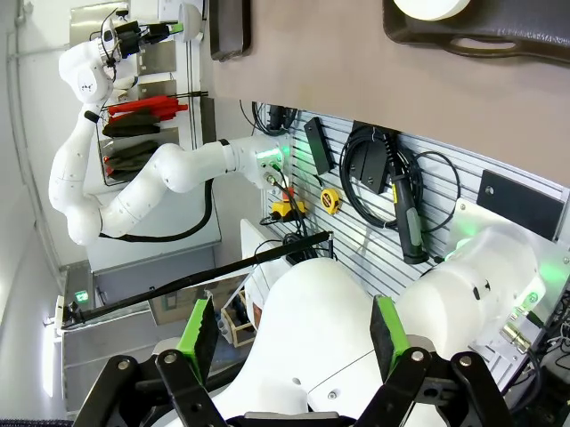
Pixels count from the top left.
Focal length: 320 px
### Let me check the distance from the spot at pixel (289, 121) to the spot at pixel (112, 165).
A. 11.4ft
B. 6.9ft
A.

### Are the camera and the spot at pixel (144, 251) separated by more than 20ft?
A. No
B. Yes
A.

### Range to the spot at pixel (289, 121)?
A. 1.5ft
B. 3.1ft
B.

